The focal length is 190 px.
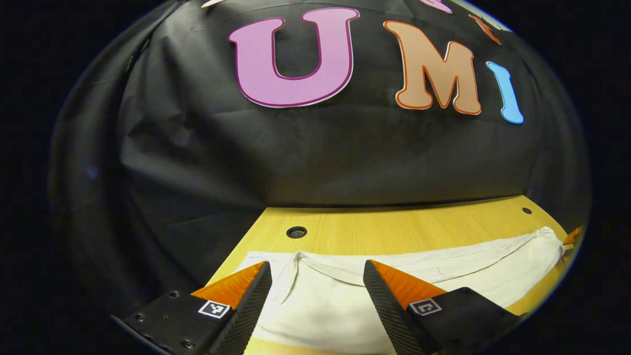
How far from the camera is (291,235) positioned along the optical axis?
44.4 cm

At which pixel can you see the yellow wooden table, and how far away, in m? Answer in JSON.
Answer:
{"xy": [408, 227], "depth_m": 0.418}

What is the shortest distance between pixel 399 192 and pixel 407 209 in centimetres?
7.9

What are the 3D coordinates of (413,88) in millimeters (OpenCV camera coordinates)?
(229, -243, 342)

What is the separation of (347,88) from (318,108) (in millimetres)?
85

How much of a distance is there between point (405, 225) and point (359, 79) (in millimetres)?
424

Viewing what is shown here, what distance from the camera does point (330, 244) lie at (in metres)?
0.397

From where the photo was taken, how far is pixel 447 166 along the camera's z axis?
1.366 ft

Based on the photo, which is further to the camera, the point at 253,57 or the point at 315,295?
the point at 253,57

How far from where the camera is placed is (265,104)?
1.292ft

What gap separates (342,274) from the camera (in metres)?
0.264

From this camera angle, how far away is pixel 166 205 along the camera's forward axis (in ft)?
1.374

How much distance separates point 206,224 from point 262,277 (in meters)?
0.487

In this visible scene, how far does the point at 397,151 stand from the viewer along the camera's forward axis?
1.377ft

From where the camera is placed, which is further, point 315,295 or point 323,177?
point 323,177

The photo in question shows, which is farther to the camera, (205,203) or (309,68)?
(205,203)

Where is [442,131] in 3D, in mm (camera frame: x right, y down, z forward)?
(324, -140, 378)

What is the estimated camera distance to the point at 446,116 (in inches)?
14.12
